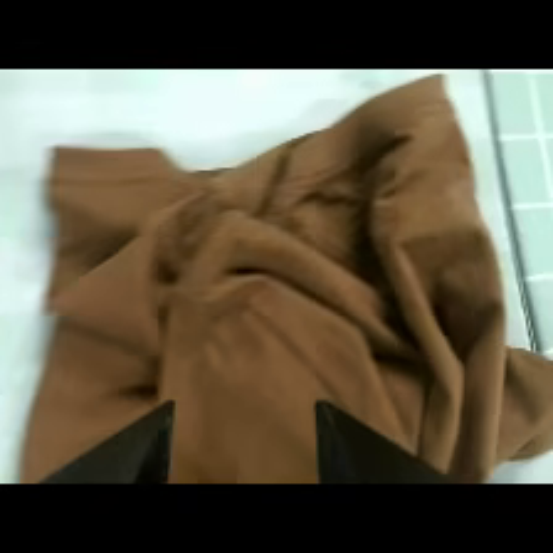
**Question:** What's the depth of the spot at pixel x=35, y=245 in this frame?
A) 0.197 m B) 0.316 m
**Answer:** B

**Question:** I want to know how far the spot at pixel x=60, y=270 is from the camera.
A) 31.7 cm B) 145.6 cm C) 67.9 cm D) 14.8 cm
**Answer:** A

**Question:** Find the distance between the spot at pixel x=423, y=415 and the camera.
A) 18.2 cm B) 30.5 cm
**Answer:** B

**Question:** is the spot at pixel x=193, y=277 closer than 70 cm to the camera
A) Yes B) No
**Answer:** A

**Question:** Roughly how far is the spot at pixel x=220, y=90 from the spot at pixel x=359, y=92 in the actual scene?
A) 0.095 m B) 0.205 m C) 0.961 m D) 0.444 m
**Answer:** A

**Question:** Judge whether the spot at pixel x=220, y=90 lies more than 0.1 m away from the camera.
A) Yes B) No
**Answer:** A

